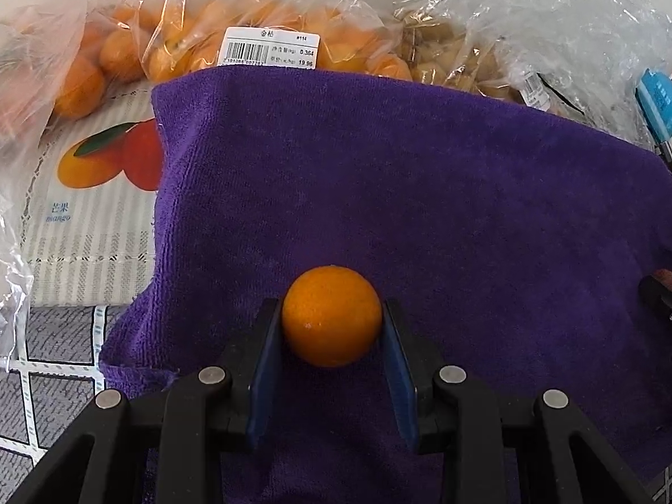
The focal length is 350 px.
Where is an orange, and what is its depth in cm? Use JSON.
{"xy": [331, 308], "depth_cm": 10.3}
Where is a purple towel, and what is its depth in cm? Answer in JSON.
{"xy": [514, 228], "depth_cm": 16.8}
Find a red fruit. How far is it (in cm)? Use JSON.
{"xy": [141, 152], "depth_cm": 16.9}
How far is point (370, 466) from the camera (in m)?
0.104
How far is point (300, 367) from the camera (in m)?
0.119
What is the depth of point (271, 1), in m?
0.180
